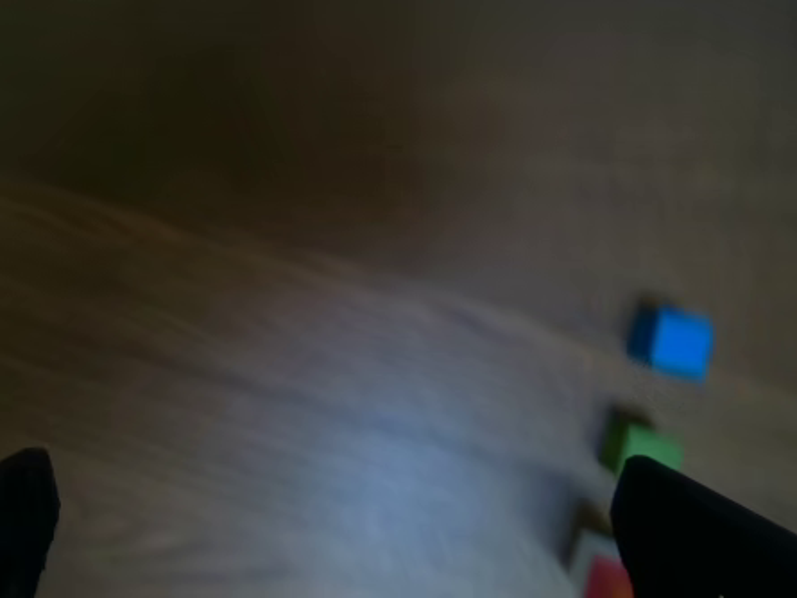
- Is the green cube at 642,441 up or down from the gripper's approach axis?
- Move down.
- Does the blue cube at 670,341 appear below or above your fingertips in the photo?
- The blue cube at 670,341 appears above the fingertips in the photo.
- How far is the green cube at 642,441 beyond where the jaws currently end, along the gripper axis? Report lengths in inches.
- Still 6.5in.
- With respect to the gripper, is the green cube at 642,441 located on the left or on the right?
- Going by the photo, right.
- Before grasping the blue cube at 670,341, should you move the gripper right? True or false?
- True
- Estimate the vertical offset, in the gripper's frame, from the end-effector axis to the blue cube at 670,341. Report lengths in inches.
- It's 3.2in down in the gripper's frame.
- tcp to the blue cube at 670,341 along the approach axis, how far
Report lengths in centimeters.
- 17.9cm more.
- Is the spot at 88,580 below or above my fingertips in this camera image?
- In the camera image, the spot at 88,580 is below the fingertips.
